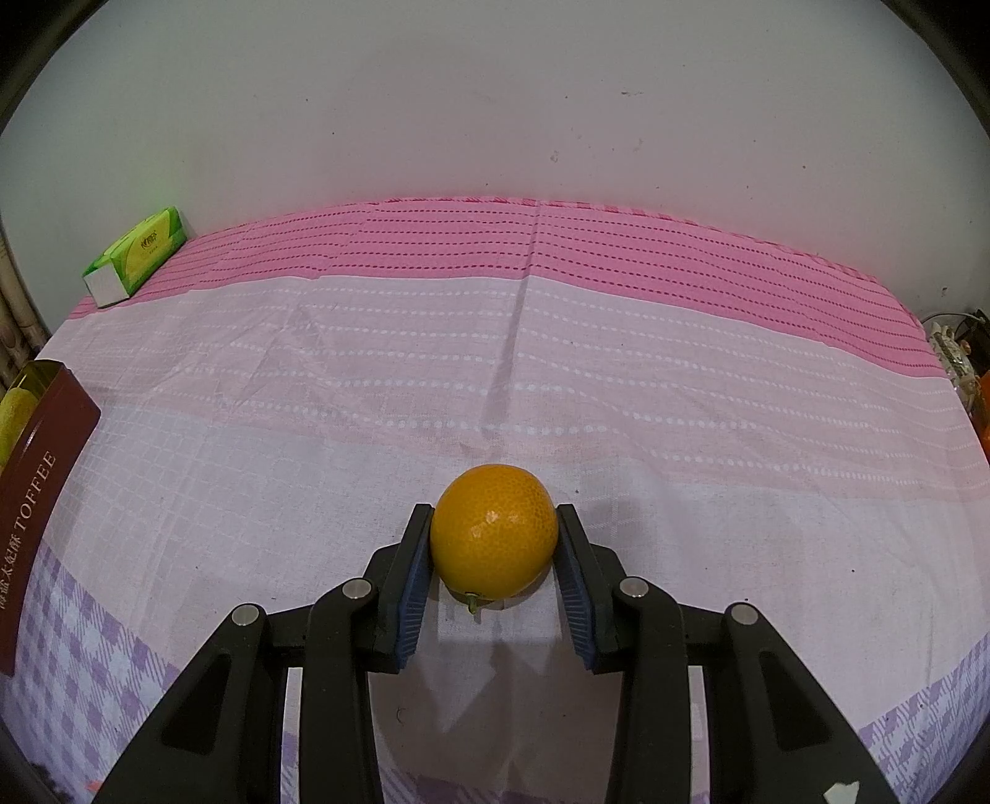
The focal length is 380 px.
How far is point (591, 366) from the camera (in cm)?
17.4
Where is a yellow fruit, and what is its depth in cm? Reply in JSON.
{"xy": [493, 531], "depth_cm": 9.2}
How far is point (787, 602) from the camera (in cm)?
9.8
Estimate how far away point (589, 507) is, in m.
0.128
